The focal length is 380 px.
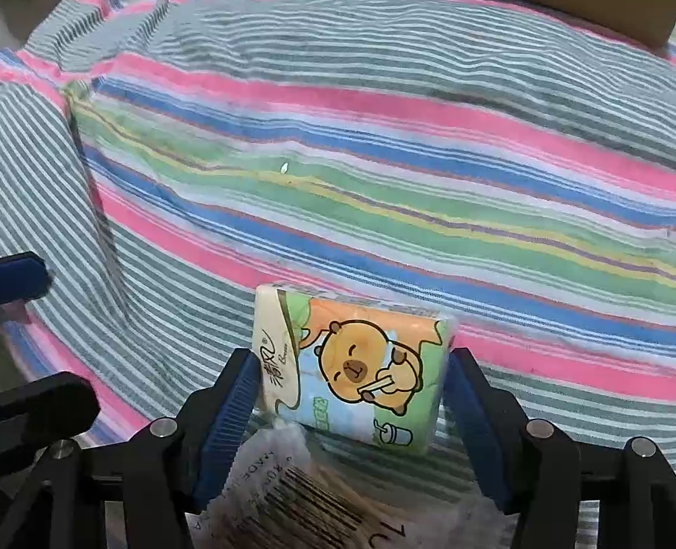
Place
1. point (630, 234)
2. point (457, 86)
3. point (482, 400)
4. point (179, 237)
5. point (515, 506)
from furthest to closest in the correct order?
point (179, 237)
point (457, 86)
point (630, 234)
point (482, 400)
point (515, 506)

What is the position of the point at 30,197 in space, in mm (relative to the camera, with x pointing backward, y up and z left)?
(-132, 34, 148)

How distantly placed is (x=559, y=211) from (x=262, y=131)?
0.13 metres

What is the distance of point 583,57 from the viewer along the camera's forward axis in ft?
0.40

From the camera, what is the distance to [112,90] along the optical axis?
175 mm

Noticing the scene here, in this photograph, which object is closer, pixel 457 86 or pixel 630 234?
pixel 630 234

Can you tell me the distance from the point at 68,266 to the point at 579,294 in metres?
0.20

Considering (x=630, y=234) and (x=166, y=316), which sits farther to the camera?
(x=166, y=316)

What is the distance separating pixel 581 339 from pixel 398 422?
0.07 m

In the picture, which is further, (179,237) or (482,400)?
(179,237)

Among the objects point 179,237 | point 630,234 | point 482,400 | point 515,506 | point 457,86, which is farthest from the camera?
point 179,237

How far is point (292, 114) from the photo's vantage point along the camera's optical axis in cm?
15.1

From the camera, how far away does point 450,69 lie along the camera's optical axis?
129 mm

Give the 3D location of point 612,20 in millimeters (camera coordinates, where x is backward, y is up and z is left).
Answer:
(-125, 135, -148)

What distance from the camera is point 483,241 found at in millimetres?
122

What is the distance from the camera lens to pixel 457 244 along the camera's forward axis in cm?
12.4

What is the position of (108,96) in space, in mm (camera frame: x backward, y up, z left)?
(-175, 104, 139)

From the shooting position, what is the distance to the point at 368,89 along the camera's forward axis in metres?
0.14

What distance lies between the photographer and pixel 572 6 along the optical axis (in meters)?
0.13

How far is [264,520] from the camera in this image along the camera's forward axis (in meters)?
0.09

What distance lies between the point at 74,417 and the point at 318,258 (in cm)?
9.6

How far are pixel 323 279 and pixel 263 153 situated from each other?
2.50 inches

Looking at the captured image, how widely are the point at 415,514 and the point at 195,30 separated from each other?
0.827ft
